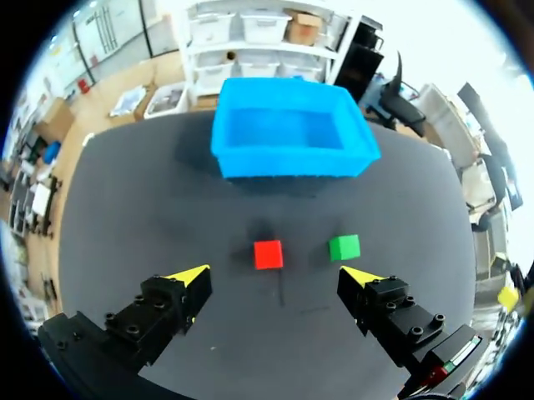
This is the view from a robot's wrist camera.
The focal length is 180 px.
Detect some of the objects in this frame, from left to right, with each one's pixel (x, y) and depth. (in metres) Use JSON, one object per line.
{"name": "white plastic bin", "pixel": [172, 98], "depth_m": 1.079}
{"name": "cardboard box", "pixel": [211, 101], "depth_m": 1.250}
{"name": "white plastic bin", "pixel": [212, 68], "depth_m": 0.941}
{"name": "white plastic bin", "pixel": [253, 63], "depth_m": 0.980}
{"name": "blue plastic bin", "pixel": [262, 127], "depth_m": 0.289}
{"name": "red cube", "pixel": [268, 254], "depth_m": 0.193}
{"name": "white plastic bin", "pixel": [307, 67], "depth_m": 1.075}
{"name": "green cube", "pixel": [347, 247], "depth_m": 0.208}
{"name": "black office chair", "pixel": [400, 108], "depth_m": 0.916}

